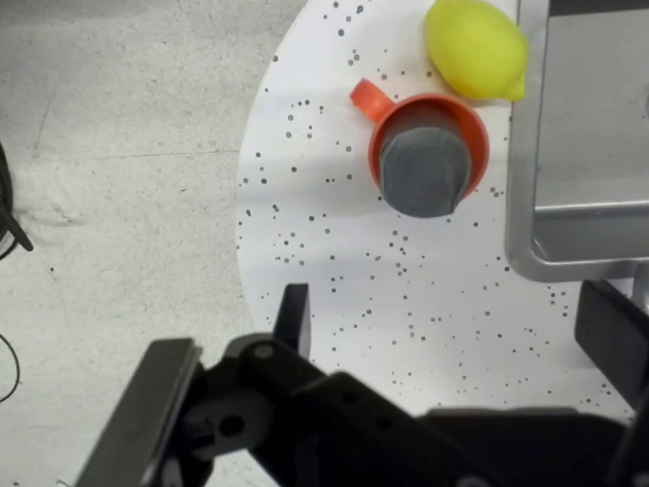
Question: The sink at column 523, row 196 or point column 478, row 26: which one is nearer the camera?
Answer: point column 478, row 26

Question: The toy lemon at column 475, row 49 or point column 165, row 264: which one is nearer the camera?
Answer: the toy lemon at column 475, row 49

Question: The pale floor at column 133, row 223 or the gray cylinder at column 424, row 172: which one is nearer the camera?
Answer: the gray cylinder

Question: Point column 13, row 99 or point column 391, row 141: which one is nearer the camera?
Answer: point column 391, row 141

